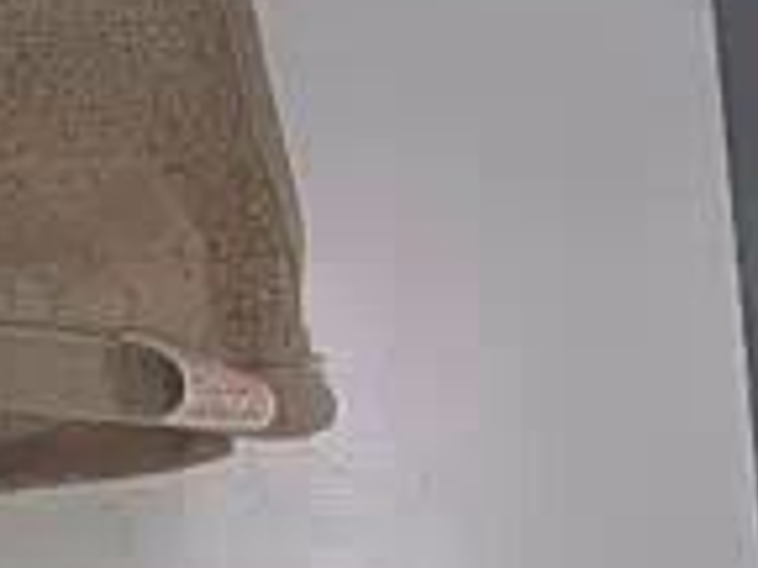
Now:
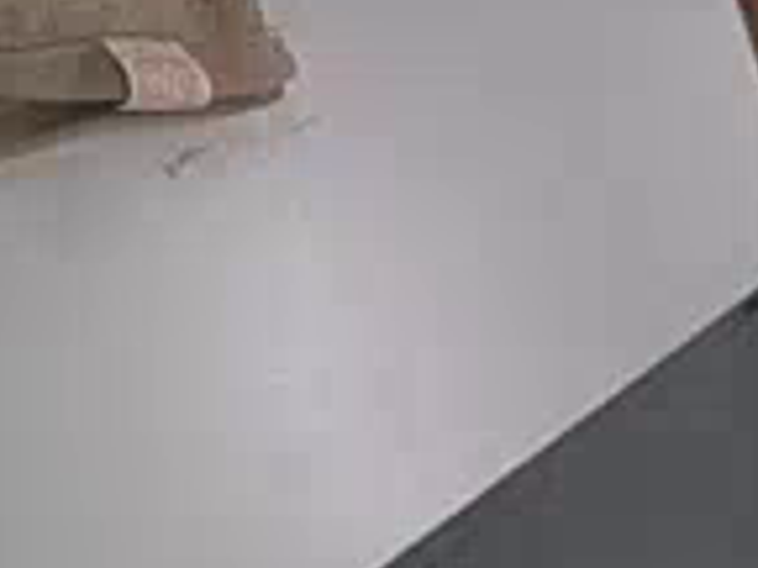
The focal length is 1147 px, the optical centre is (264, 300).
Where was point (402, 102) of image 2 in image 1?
out of view
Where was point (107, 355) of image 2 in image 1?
out of view
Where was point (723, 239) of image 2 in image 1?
out of view
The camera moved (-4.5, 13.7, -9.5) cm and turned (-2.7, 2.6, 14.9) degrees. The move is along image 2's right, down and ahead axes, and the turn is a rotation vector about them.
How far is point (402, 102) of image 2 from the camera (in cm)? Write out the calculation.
In image 1: out of view, so can't triangulate
Depth: about 38.1 cm
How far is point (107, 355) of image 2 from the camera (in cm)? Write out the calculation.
In image 1: out of view, so can't triangulate
Depth: about 30.4 cm
